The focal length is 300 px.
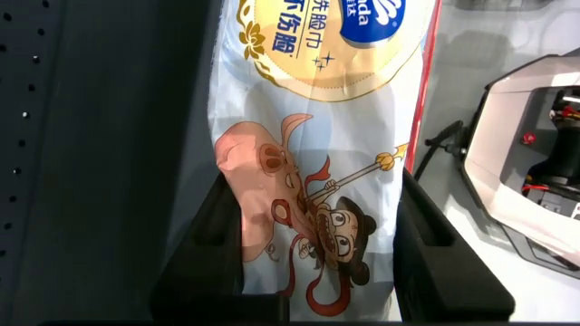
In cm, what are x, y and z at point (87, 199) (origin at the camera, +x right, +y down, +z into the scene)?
(-18.9, 3.1, 27.7)

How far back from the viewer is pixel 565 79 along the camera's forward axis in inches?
29.17

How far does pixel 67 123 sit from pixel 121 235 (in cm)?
11.8

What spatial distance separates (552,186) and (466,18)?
0.702 metres

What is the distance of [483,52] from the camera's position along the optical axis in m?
1.087

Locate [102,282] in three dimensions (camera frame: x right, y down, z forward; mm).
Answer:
(-171, 107, 272)

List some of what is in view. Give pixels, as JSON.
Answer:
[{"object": "pack", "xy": [316, 108]}]

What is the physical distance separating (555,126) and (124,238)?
3.269 ft

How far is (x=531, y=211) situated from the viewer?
76.7 centimetres

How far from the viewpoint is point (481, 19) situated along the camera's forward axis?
109.1 cm

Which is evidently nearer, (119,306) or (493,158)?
(119,306)

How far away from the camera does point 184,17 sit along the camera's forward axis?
0.825ft

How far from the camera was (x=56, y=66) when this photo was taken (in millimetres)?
272

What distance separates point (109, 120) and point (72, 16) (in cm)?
10.4

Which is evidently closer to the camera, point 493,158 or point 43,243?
point 43,243

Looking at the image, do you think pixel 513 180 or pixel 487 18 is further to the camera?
pixel 487 18

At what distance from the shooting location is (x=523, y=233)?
776 mm

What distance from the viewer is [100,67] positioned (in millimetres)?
270
